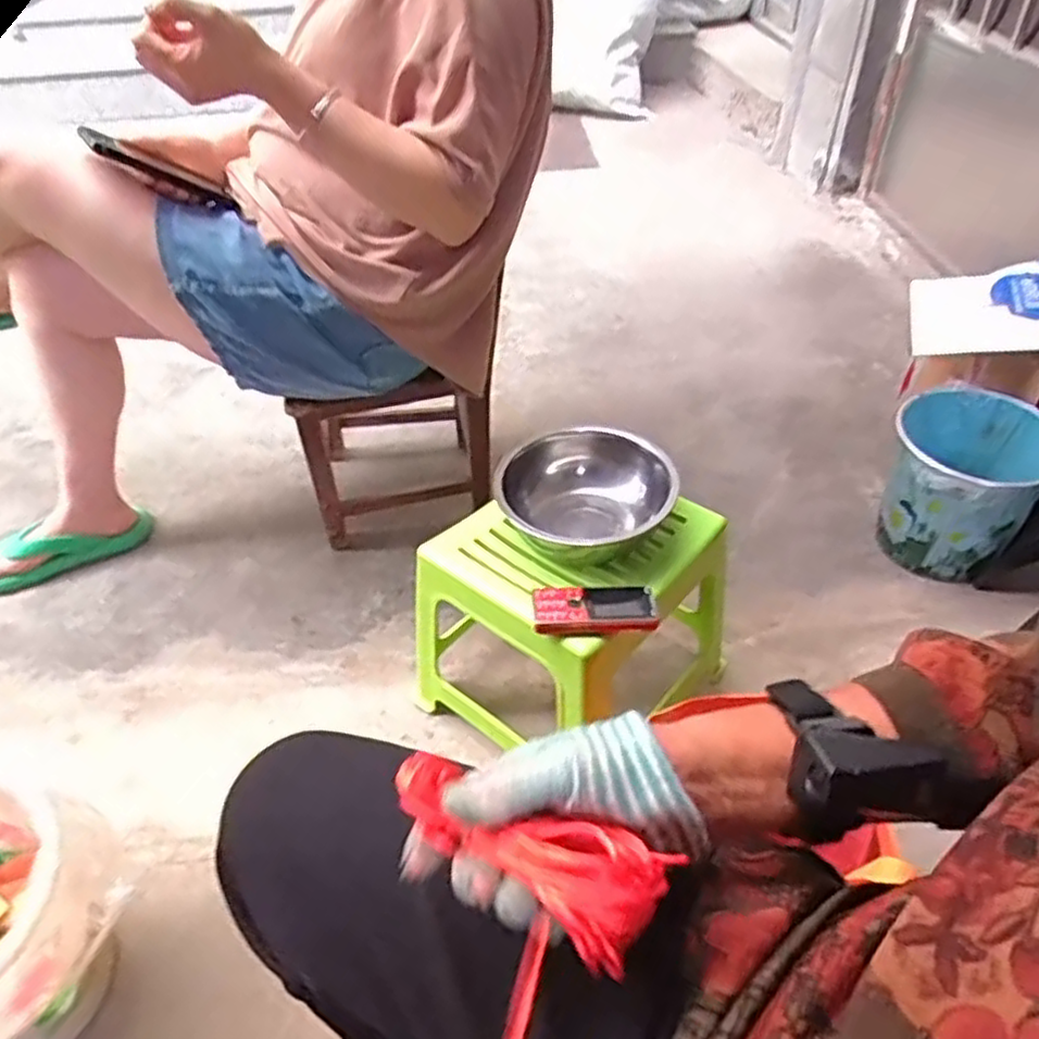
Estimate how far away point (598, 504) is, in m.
0.846
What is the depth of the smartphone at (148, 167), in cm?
92.4
